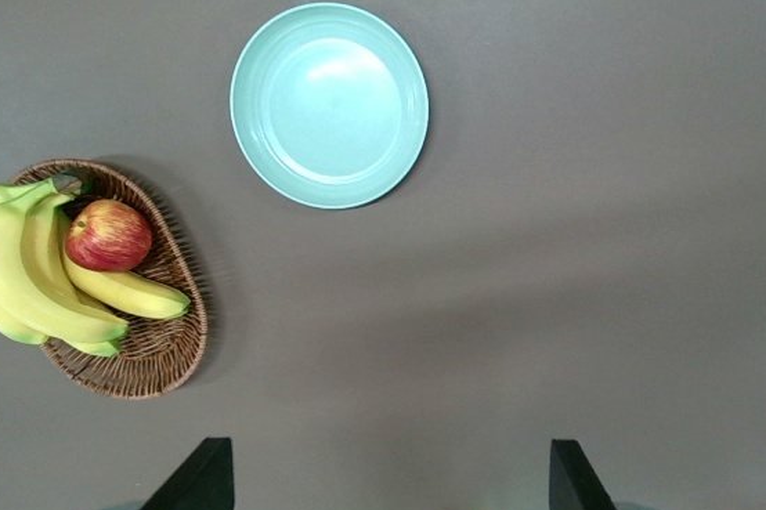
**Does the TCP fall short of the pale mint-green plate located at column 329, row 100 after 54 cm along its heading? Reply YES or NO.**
NO

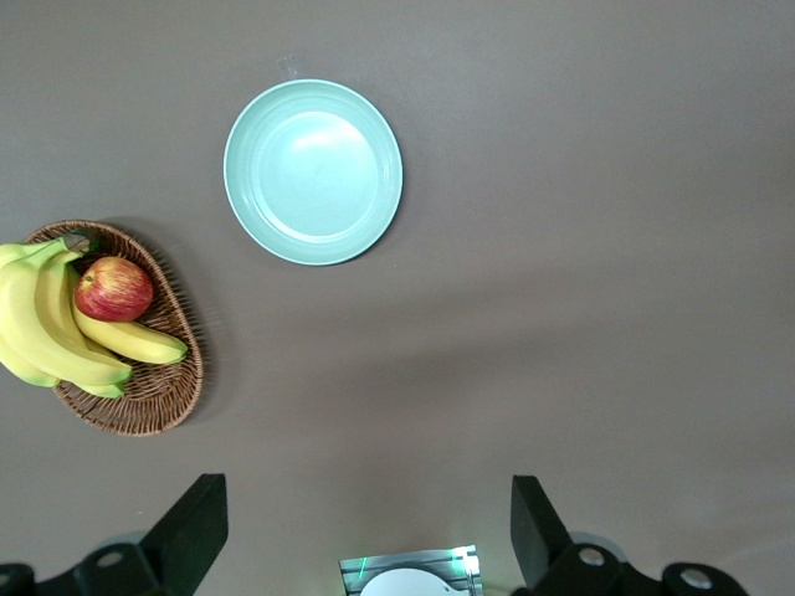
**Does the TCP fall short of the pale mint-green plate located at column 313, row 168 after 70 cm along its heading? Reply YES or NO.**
NO

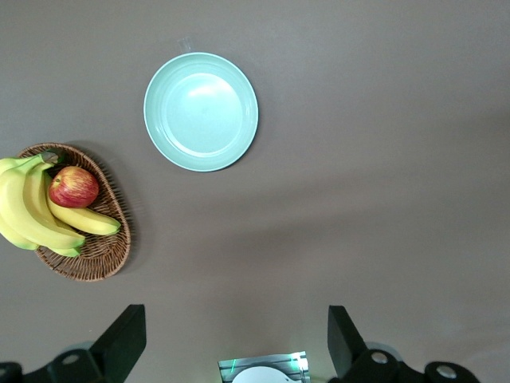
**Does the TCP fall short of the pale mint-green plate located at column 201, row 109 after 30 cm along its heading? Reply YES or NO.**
YES

